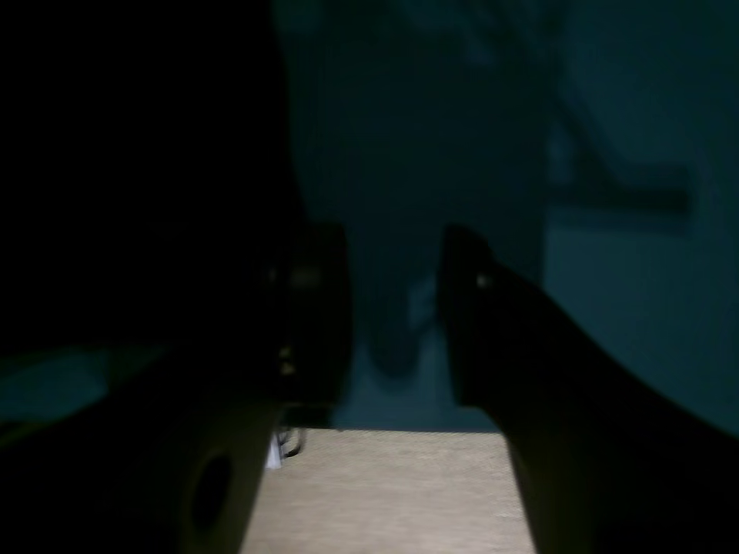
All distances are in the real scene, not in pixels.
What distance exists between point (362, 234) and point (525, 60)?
65 mm

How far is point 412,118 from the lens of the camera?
0.116 metres

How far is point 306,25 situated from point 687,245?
0.123 meters

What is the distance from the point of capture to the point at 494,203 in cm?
11.7

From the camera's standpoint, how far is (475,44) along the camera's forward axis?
0.113 metres

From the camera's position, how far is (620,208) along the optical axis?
115 millimetres

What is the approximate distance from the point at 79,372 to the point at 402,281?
10.3 cm

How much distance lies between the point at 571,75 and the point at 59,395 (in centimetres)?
17.8

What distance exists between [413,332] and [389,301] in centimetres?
1.2

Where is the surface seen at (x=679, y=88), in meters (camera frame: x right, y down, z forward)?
(0.084, -0.051, 0.110)

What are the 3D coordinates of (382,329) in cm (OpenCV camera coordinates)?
(0.4, 1.6, 12.5)

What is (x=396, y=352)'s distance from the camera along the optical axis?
4.95 inches

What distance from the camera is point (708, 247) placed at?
4.50 inches

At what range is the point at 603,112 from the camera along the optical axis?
11.2 centimetres

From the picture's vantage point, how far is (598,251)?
0.117 metres

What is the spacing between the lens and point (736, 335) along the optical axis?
11.7 centimetres

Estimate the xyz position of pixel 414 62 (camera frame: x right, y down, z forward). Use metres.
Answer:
(0.012, -0.058, 0.115)

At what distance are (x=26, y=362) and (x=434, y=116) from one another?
14.4 cm
